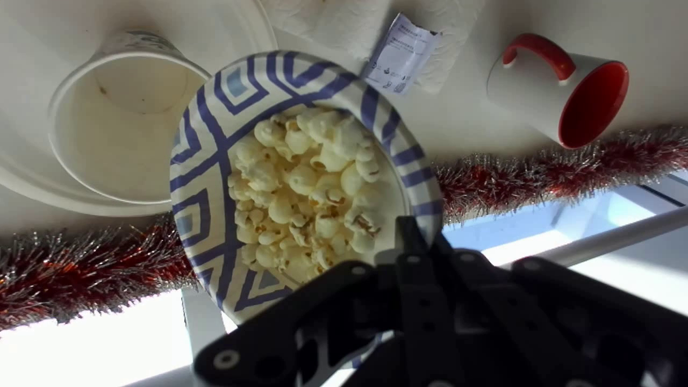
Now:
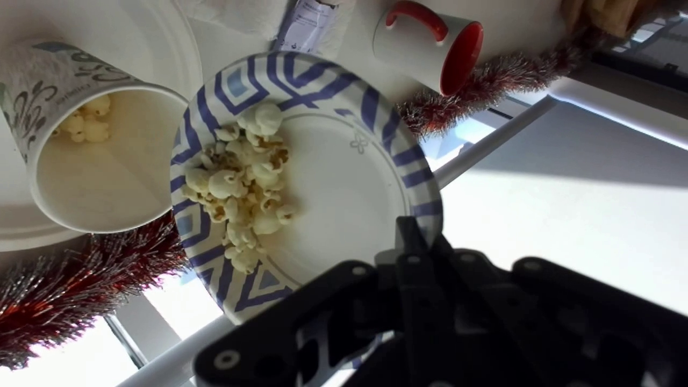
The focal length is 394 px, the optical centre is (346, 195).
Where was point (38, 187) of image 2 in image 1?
[56, 135]
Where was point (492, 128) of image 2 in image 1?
[653, 213]
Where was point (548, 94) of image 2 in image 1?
out of view
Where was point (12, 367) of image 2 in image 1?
[58, 321]
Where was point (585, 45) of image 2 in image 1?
out of view
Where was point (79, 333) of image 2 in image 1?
[121, 307]
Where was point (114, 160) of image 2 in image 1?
[169, 144]
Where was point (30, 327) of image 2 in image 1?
[79, 287]
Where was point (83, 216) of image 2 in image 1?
[103, 178]
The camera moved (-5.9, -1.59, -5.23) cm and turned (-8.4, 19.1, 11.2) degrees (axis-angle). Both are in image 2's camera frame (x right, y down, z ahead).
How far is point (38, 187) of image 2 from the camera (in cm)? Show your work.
Match in image 1: (56, 135)
Lens distortion: small
Without the rotation = (56, 135) rotated by (8.4, -19.1, -11.2) degrees = (-260, 137)
Shift in x = -260 - 38 = -298 px
Pixels from centre = -260 - 346 = -606 px
Depth = (focal length * move right - pixels from centre * move ahead) / shift = (394 * (-5.9) - (-606) * (-5.23)) / (-298) = (-2324.6 - 3169.38) / (-298) = -5493.98 / (-298) = 18.4 cm
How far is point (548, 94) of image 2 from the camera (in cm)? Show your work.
Match in image 1: out of view, so can't triangulate
Estimated depth: about 110.3 cm
